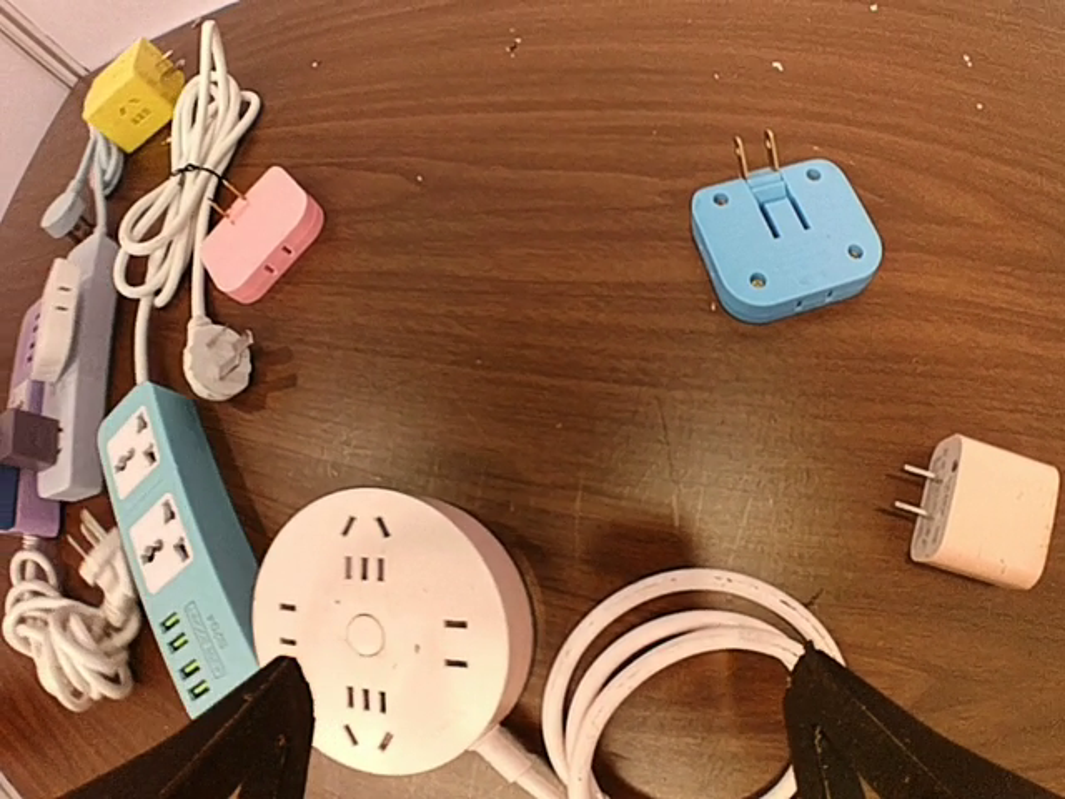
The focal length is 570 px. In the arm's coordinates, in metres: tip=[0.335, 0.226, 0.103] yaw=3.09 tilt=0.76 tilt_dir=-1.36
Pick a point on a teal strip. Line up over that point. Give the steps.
Teal strip: pixel (165, 530)
Where the gripper would land: (615, 641)
Gap right in the image ≈ -0.184 m
Gap up in the image ≈ 0.034 m
Image right, in the arm's axes = (cos(yaw), sin(yaw)) = (cos(3.09), sin(3.09)) = (-0.999, 0.052)
Image up, in the arm's axes = (-sin(yaw), cos(yaw)) = (-0.052, -0.999)
Move = gap right · image right + gap up · image up = -0.184 · (-0.999, 0.052) + 0.034 · (-0.052, -0.999) = (0.182, -0.044) m
Target = tip + move = (0.335, 0.226) + (0.182, -0.044) = (0.517, 0.182) m
Length of the move = √(0.182² + (-0.044)²) = 0.187 m
Lined up before the move (within 0.02 m)? 0.187 ≥ 0.02, so no
